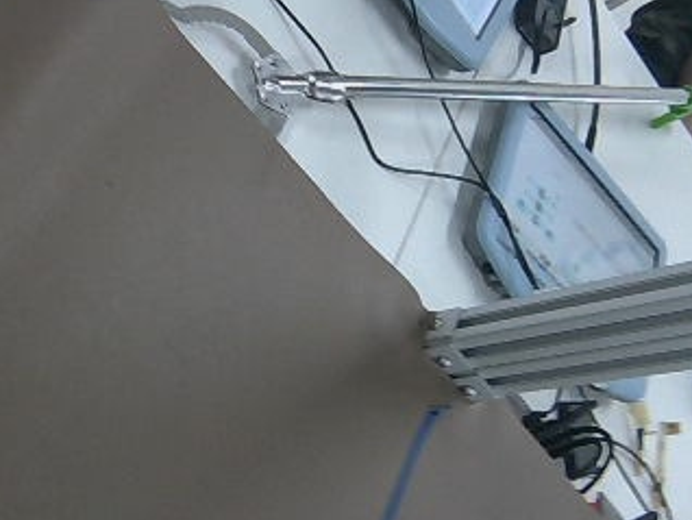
Please determine whether the point at (325, 33) is closer to the camera than the point at (122, 175). (Y/N)
N
Quick one: depth of the point at (99, 429)? Measure in meters.
0.487
Who's closer to the camera, the point at (519, 214) or the point at (223, 251)?
point at (223, 251)
From the camera's point of view, is the point at (140, 349) more than 1 m away? (Y/N)
N
How much distance separates the camera from the point at (227, 275)? Measure in meters.
0.574
What's the straight distance from the point at (99, 429) over to the point at (223, 251)? Measure in meters.
0.135
